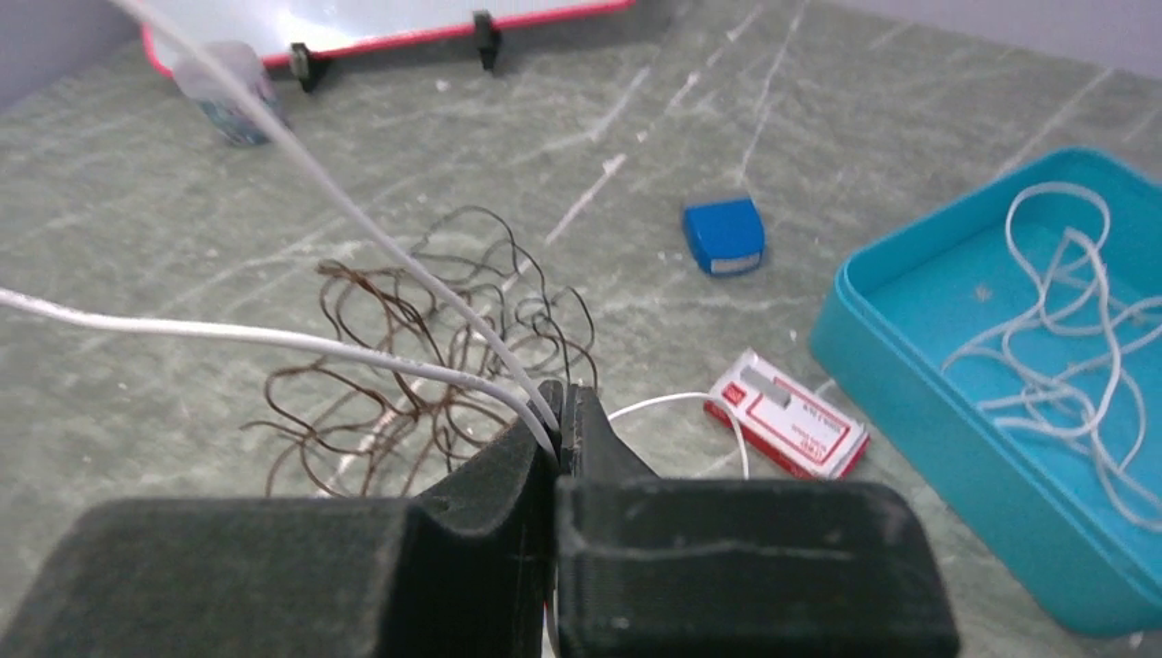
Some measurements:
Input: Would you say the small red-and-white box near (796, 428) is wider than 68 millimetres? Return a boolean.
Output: False
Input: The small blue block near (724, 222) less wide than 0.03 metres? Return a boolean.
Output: False
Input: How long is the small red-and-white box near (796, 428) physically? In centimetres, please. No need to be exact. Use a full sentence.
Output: Based on the photo, the length of the small red-and-white box near (796, 428) is estimated at 7 centimetres.
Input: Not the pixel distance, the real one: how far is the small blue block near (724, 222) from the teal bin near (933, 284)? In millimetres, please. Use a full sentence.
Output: Taking depth into account, the small blue block near (724, 222) and the teal bin near (933, 284) are 126 millimetres apart.
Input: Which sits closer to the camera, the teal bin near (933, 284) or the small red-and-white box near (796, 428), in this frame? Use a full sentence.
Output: Weighing the teal bin near (933, 284) against the small red-and-white box near (796, 428) for camera distance, the nearer is the small red-and-white box.
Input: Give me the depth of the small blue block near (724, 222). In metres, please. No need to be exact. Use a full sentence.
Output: Measured from the camera, the small blue block near (724, 222) is 0.36 metres away.
